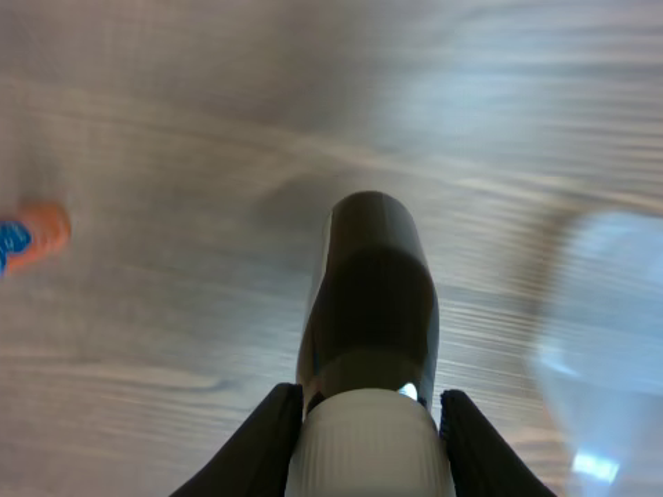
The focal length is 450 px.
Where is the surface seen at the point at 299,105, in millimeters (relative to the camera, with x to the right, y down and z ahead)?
(-17, -75, 238)

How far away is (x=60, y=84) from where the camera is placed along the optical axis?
0.24 metres

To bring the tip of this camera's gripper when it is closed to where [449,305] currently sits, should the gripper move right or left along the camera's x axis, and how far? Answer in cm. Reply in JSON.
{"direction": "right", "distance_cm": 6.5}

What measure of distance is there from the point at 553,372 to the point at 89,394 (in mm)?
304

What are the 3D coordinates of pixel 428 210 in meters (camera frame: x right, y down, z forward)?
(0.055, -0.021, 0.250)

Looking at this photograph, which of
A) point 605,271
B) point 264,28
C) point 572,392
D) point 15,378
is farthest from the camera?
point 15,378

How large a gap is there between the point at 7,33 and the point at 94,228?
0.10 meters

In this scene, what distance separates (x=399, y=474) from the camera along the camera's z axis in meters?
0.07

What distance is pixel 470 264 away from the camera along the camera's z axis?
25.9 centimetres

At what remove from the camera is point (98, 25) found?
234 mm

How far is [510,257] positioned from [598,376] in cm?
10.5

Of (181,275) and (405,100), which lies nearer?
(405,100)

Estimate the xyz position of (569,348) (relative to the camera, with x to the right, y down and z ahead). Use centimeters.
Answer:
(15.1, 6.3, 27.1)

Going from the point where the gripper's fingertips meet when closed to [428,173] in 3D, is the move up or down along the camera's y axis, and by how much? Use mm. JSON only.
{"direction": "up", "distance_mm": 75}

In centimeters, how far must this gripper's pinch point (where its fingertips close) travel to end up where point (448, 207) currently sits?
17.5

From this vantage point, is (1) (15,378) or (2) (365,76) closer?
(2) (365,76)

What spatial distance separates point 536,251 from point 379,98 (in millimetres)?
126

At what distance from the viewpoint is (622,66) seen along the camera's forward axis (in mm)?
219

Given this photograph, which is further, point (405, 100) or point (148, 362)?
point (148, 362)

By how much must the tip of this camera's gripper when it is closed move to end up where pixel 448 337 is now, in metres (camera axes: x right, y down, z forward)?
(0.066, 0.022, 0.180)

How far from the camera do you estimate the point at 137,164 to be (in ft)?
0.84

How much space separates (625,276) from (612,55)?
4.94 inches

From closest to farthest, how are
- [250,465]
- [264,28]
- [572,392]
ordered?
[250,465]
[264,28]
[572,392]

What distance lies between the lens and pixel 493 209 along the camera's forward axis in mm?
247

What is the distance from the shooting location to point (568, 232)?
0.814 ft

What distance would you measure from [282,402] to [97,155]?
0.22 m

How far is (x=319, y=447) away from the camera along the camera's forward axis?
0.237 feet
